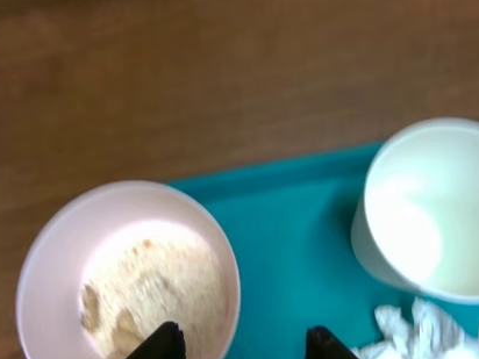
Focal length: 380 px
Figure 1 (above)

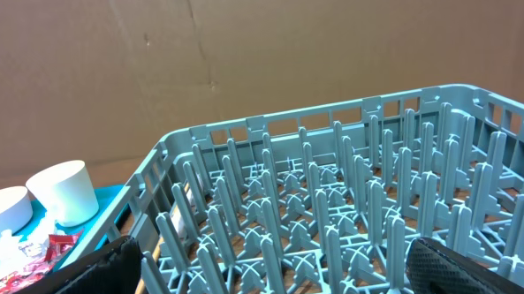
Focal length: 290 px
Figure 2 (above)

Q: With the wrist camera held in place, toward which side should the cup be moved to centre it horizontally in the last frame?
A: right
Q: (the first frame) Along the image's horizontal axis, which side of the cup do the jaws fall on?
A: left
